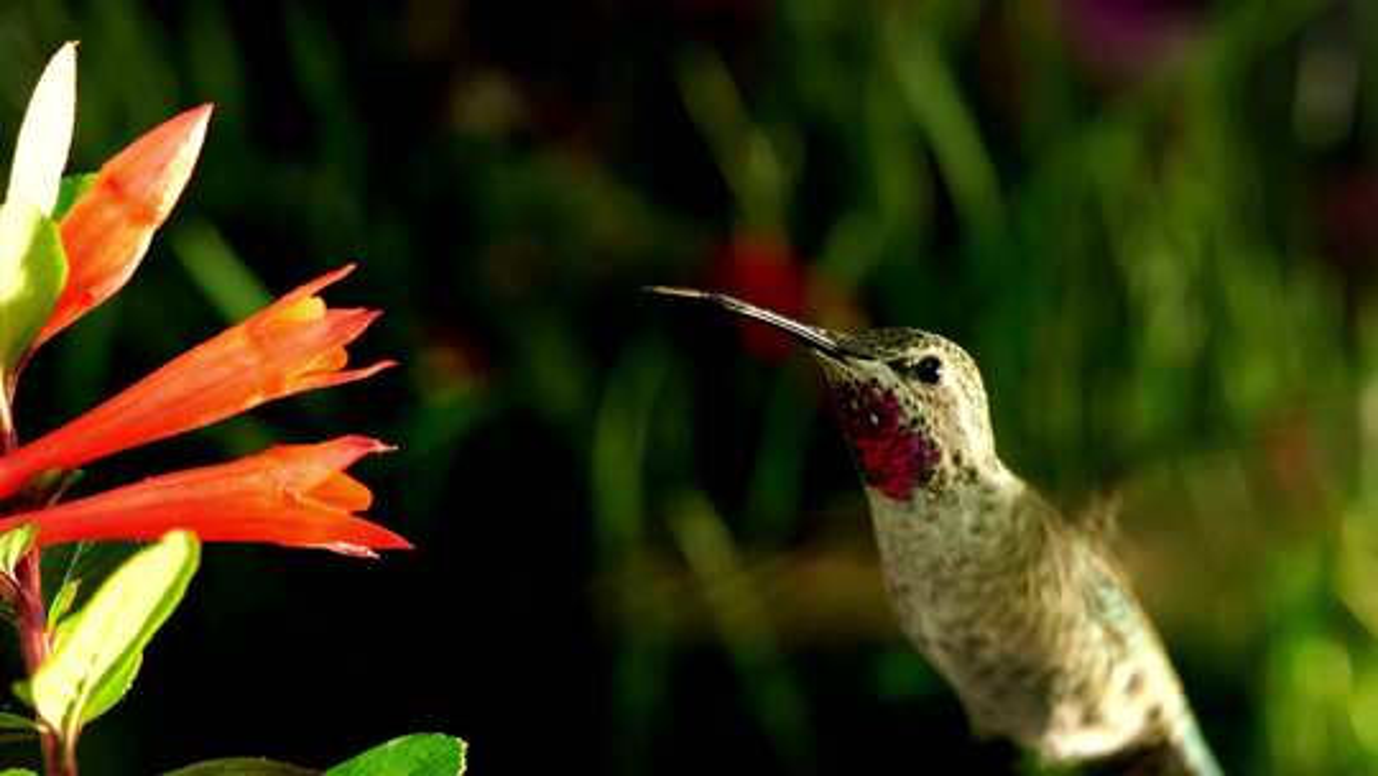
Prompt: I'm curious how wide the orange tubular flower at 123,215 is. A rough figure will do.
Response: 8 millimeters

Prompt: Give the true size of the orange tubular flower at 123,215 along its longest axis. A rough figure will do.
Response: 30 millimeters

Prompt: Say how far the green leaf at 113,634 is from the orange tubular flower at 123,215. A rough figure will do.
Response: 45 millimeters

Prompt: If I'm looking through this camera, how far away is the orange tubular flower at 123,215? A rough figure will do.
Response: 297 millimeters

